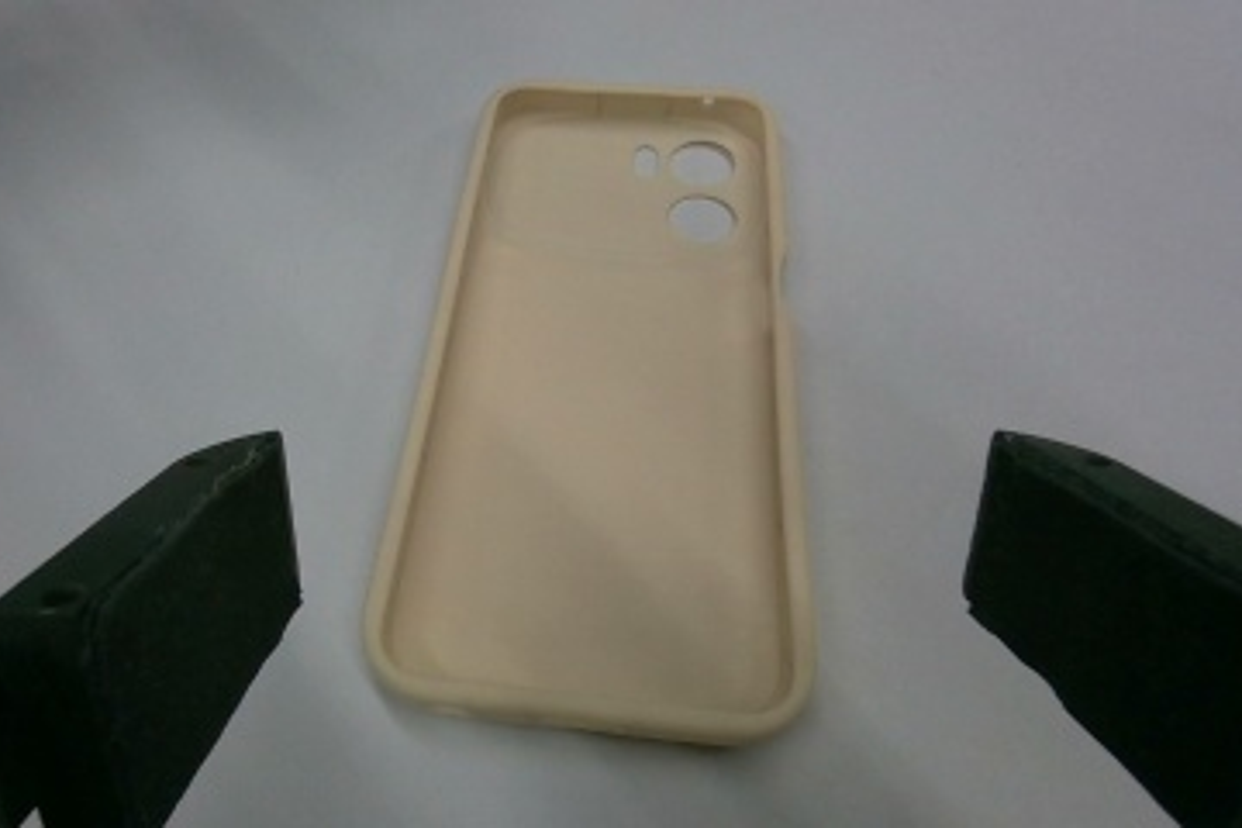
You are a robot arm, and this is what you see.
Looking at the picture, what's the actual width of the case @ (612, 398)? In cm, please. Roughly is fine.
8 cm

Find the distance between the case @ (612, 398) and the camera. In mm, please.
169 mm

